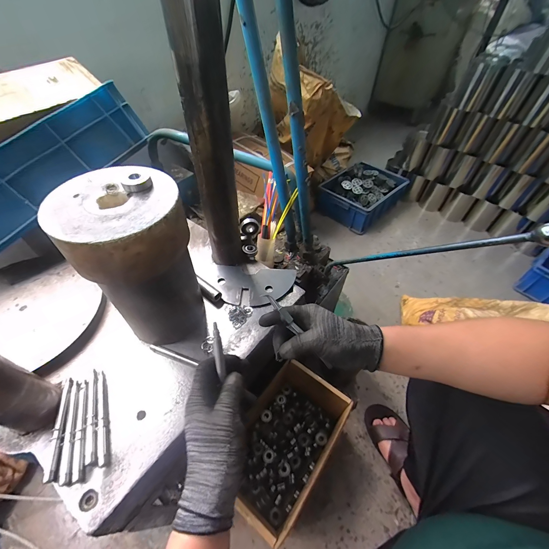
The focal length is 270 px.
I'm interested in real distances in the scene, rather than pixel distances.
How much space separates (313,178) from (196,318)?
1.160 m

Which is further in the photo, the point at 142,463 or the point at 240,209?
the point at 240,209

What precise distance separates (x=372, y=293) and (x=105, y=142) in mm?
1008

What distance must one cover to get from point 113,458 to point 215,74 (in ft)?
1.706

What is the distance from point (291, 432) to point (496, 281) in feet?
3.956

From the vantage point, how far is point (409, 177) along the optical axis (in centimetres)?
151.6

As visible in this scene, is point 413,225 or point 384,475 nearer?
point 384,475

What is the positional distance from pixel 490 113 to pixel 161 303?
61.19 inches

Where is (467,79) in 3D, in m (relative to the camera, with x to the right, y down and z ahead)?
(0.864, -0.874, 1.215)

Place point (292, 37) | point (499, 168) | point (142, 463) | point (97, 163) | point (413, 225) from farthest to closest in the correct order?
point (413, 225) > point (499, 168) > point (97, 163) > point (292, 37) > point (142, 463)

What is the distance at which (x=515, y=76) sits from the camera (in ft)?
3.627

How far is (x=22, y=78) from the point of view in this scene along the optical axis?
0.508 metres

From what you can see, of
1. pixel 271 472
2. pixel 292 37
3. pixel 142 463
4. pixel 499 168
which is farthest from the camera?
pixel 499 168

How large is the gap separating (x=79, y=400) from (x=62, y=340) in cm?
11.4

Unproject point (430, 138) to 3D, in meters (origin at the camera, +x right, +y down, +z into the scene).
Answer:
(0.852, -0.745, 1.486)

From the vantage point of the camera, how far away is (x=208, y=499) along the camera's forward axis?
26.1 cm

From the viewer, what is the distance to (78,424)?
14.96 inches

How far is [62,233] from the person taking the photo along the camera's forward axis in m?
0.276

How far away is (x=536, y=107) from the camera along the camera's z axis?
40.78 inches

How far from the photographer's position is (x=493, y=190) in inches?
53.22

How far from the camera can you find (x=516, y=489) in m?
0.350

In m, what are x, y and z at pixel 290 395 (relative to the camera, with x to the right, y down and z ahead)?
(0.049, 0.358, 0.806)

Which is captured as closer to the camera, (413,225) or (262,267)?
(262,267)
